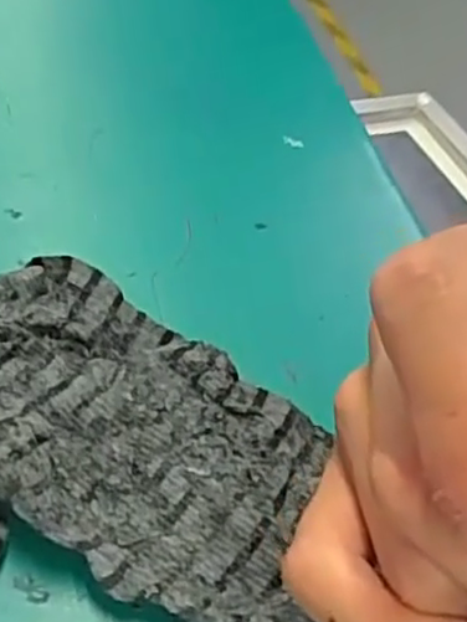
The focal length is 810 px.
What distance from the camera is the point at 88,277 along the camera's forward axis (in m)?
0.264

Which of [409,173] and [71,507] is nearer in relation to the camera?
[71,507]

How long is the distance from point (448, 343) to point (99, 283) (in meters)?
0.160

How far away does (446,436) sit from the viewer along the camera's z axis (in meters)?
0.122

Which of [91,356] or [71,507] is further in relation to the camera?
[91,356]

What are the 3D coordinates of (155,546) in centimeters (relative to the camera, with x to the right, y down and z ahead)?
(-2.2, 6.5, 22.2)

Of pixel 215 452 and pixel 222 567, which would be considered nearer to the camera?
pixel 222 567

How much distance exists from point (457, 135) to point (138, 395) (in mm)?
907

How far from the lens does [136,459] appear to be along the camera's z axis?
9.30 inches

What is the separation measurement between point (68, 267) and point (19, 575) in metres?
0.100

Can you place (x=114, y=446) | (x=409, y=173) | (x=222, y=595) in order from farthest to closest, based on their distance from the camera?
1. (x=409, y=173)
2. (x=114, y=446)
3. (x=222, y=595)

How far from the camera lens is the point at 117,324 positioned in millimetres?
267

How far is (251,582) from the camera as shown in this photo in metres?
0.220

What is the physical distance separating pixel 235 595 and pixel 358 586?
0.225 ft

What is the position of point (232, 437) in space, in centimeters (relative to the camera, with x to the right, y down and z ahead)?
(0.0, 3.8, 24.8)

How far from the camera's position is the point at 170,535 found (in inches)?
8.84

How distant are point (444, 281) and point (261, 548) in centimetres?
11.9

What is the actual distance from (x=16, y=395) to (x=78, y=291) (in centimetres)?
4.1

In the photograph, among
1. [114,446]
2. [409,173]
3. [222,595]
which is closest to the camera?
[222,595]

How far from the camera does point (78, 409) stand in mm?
242

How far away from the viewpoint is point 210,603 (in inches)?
8.35

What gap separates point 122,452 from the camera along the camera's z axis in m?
0.238

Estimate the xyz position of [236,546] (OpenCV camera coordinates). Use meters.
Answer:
(0.001, 0.065, 0.224)
